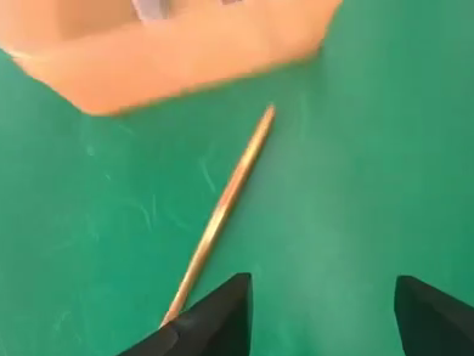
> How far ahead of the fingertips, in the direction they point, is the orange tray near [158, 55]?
0.132 m
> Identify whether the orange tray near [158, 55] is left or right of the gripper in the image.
left
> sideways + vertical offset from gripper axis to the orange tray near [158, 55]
left 0.081 m, up 0.068 m
